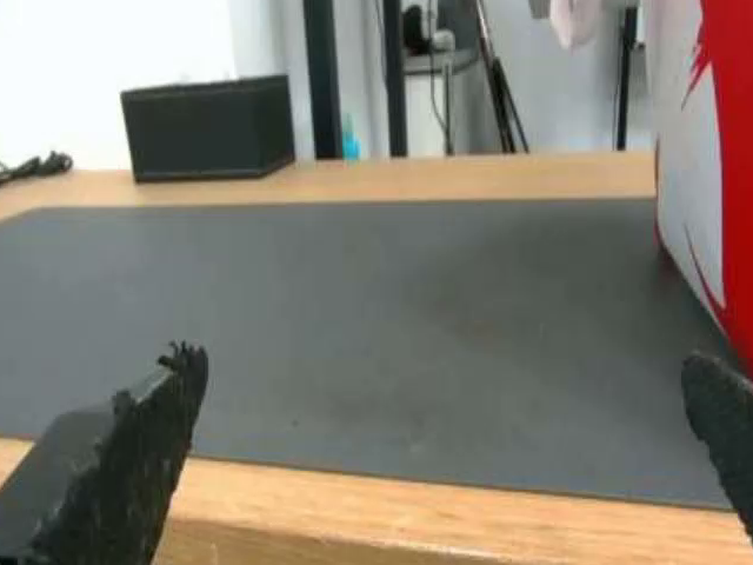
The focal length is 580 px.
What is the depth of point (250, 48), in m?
0.937
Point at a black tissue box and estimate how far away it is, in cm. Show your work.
Location: (224, 130)
Endpoints: (127, 138), (291, 123)
Apparent size = sqrt((291 - 127)^2 + (138 - 123)^2) = 165 px
Real size: about 22.9 cm
Depth = focal length * real size / apparent size = 580 * 22.9 / 165 = 80.5 cm
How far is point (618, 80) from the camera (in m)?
2.572
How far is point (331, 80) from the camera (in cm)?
100.0
